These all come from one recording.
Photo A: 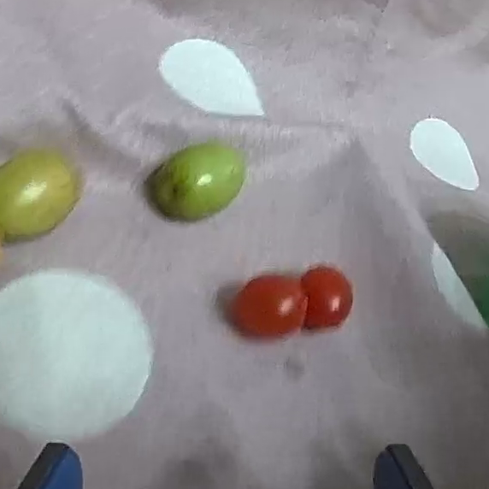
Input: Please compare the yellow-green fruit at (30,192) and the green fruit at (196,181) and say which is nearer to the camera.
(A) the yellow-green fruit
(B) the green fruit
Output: A
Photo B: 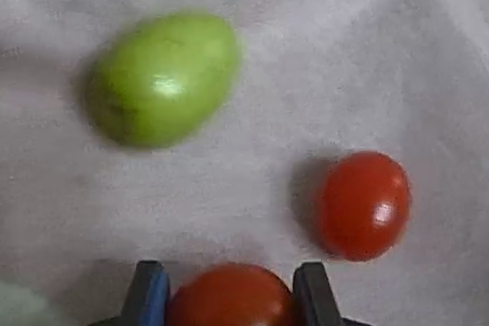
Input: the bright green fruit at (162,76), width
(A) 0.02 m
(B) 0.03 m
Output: B
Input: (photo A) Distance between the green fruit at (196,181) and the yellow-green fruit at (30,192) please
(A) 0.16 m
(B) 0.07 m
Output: B
